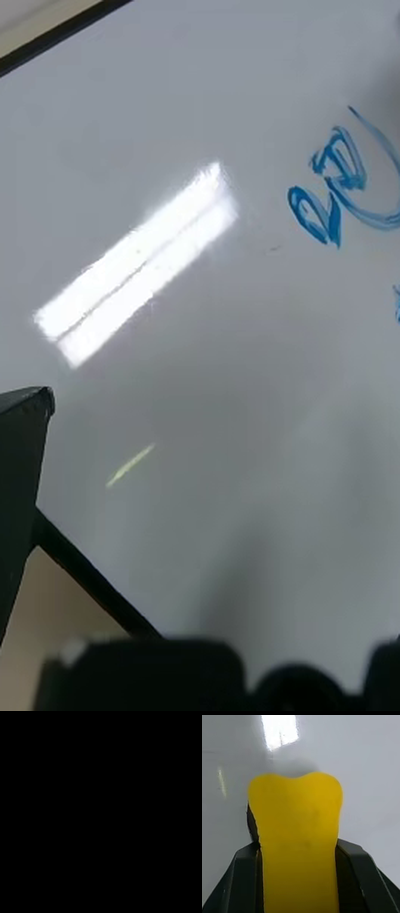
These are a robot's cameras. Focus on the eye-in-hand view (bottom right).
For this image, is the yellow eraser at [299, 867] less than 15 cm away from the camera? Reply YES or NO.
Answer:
YES
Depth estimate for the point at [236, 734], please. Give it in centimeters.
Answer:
11.1 cm
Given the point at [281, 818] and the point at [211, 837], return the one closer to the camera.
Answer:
The point at [281, 818]
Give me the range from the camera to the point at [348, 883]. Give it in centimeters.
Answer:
7.8 cm
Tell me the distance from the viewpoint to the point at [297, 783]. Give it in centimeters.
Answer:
9.1 cm
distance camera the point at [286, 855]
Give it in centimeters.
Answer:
8.5 cm
